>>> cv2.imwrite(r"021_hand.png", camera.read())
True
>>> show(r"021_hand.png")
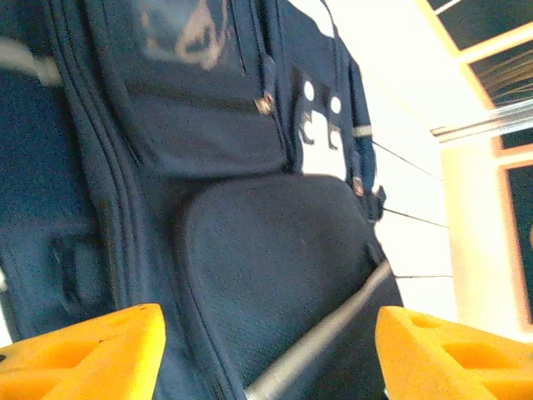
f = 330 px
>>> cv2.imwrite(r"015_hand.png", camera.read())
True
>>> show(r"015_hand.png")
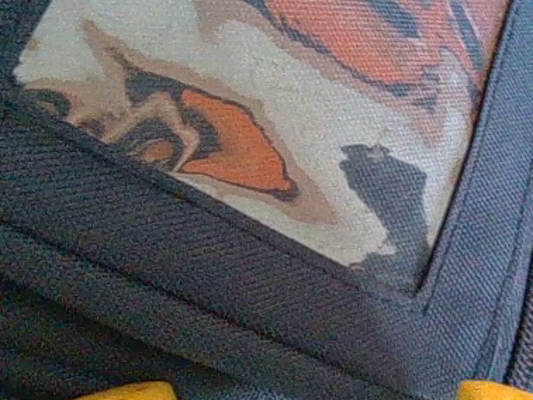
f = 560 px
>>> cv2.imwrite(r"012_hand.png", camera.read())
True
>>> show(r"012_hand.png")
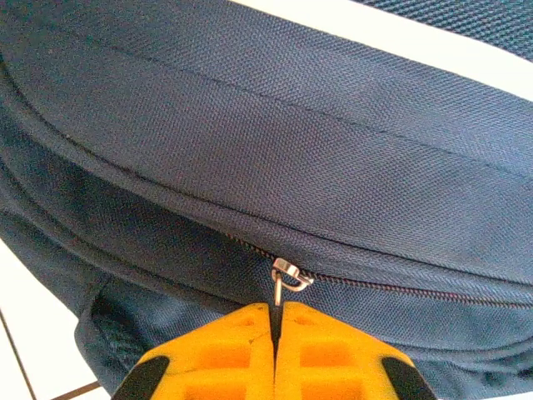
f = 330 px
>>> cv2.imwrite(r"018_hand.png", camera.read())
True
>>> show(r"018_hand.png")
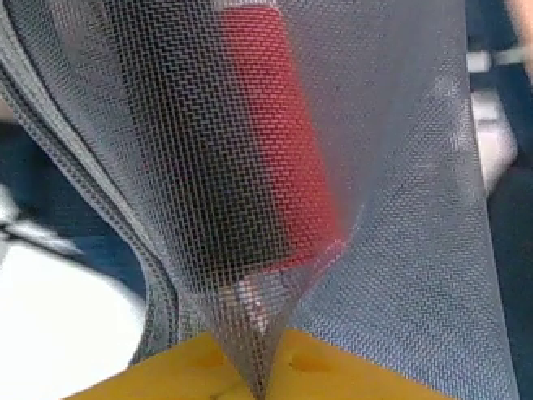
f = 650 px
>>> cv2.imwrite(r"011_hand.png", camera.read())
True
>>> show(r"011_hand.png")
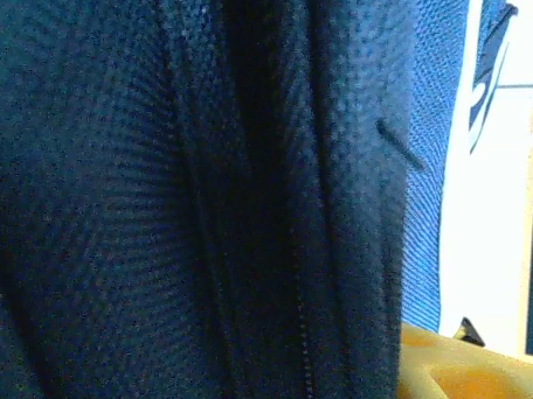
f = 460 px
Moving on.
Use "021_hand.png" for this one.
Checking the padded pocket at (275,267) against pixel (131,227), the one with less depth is pixel (131,227).
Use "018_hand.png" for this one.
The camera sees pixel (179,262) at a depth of 3 inches.
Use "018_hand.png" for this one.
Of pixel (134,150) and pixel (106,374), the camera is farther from pixel (106,374).
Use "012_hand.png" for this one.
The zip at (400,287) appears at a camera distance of 4 inches.
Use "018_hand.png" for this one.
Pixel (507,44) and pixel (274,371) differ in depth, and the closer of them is pixel (274,371).
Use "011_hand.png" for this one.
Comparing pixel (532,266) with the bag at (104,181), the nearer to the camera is the bag at (104,181).
